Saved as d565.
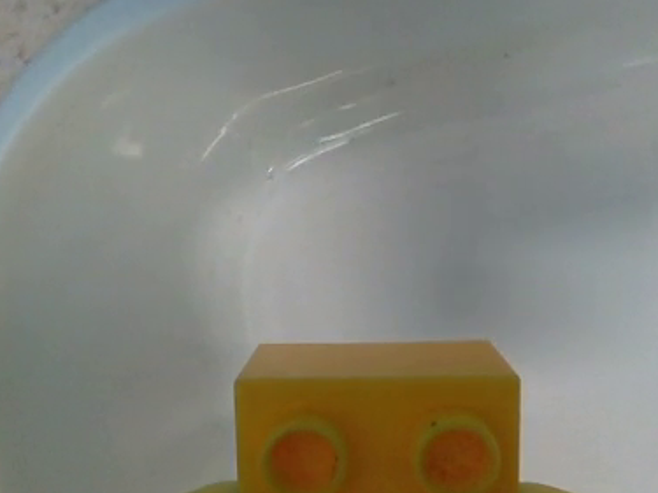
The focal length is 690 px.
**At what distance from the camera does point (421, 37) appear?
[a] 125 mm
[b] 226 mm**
a

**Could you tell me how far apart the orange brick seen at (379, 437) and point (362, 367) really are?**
9 mm.

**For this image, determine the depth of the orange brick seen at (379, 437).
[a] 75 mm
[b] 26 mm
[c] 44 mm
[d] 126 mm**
a

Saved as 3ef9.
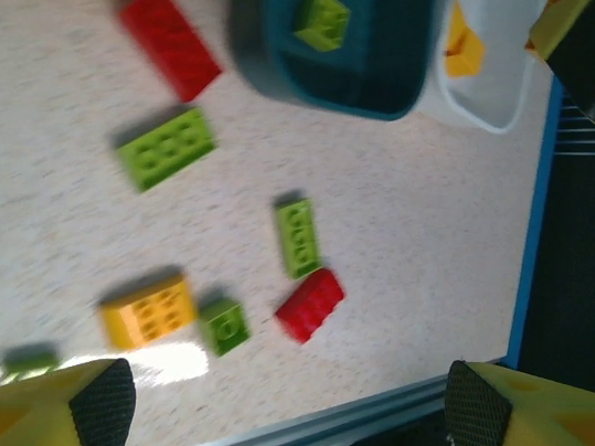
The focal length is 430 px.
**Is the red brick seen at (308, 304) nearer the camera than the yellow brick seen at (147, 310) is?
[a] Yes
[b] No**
b

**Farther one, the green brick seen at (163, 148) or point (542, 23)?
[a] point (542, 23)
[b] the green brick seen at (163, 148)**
b

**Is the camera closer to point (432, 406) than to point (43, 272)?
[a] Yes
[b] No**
b

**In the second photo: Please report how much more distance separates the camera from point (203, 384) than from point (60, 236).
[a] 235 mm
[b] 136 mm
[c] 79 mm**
c

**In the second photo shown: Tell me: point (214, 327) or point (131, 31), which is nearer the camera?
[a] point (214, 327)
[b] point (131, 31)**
b

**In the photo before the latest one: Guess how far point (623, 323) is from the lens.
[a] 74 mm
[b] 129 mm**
b

